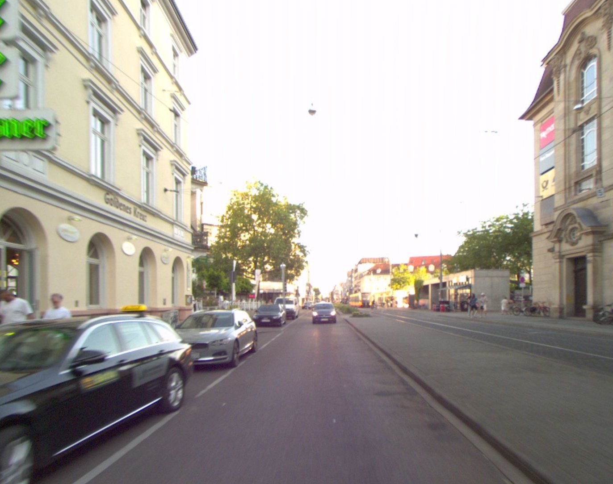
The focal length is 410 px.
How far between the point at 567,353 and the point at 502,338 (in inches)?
178

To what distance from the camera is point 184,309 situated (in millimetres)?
21347

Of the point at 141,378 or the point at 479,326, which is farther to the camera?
the point at 479,326

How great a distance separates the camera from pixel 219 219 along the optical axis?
53.1 metres

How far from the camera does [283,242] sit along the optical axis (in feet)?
160

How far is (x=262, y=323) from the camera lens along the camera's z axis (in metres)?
24.7

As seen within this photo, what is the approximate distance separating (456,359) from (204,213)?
58.2 metres

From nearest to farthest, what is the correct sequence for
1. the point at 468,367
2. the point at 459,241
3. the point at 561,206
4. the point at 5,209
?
the point at 468,367 < the point at 5,209 < the point at 561,206 < the point at 459,241

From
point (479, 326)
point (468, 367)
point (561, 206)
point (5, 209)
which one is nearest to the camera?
point (468, 367)

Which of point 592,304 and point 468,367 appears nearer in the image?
point 468,367

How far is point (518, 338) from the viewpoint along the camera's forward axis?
15162mm

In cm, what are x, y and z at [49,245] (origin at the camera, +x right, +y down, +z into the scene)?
(-684, 17, 1133)

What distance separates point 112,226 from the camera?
14.7m

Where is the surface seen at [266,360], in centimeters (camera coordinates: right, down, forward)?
(-114, 346, 1145)

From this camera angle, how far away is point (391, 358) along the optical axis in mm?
10224

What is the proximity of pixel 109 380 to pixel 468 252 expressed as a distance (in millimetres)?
58422

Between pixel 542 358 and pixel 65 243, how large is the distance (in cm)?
1349

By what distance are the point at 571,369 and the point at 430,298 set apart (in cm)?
5621

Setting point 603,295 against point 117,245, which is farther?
point 603,295

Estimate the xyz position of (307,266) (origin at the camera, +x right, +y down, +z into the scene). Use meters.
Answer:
(0.24, 3.76, 59.84)

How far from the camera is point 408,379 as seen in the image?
773cm

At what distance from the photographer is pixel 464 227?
6050cm

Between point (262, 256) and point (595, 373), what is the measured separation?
3990 cm
